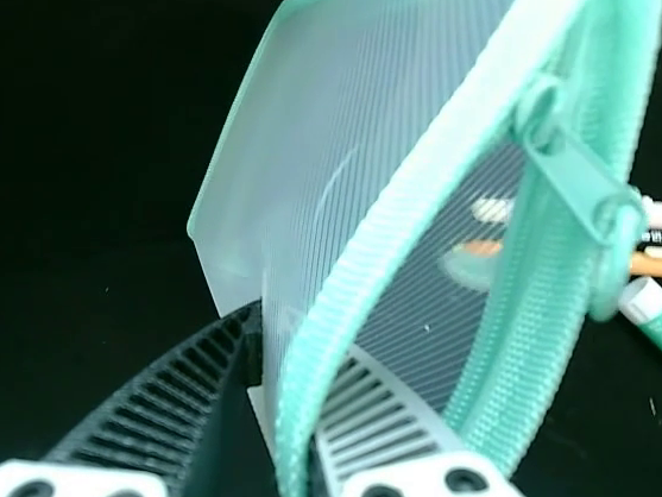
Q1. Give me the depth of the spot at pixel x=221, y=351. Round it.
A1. 11 centimeters

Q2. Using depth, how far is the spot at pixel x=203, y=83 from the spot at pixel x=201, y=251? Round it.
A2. 8 centimeters

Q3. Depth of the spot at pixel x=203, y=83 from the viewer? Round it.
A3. 24 centimeters

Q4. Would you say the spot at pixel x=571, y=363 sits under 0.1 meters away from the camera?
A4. no

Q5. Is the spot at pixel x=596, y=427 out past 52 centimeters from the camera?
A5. no

